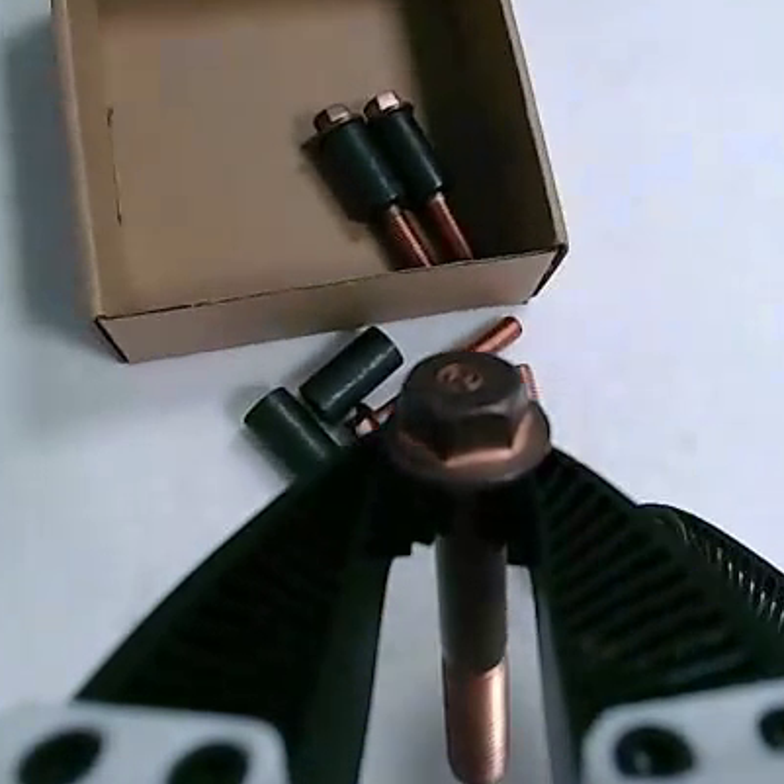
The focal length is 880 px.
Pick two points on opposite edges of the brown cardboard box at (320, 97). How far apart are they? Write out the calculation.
Real size ≈ 16.0 cm
Edges: (67, 131), (524, 71)
Size in the image = √((524 - 67)² + (131 - 71)²) = 461 px
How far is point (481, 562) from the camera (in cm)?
12.8
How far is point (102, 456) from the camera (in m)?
0.307
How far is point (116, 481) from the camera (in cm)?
30.5
